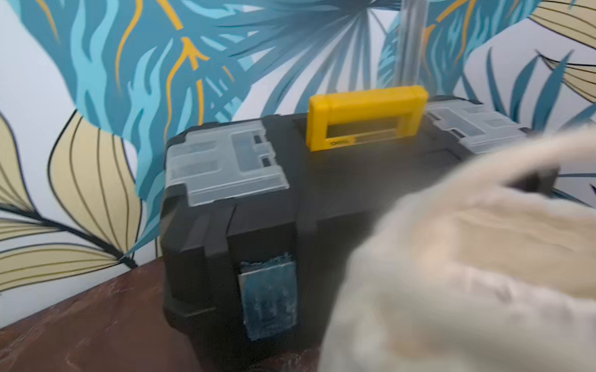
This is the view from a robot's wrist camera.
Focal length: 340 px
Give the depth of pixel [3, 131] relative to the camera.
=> Approx. 359mm.
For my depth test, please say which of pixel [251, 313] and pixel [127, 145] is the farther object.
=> Pixel [127, 145].
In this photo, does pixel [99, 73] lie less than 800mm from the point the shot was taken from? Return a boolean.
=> True
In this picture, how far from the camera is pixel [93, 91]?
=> Approx. 390mm.
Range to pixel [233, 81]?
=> Approx. 481mm.
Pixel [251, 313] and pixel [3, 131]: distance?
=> Approx. 294mm.
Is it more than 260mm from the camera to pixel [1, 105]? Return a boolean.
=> True
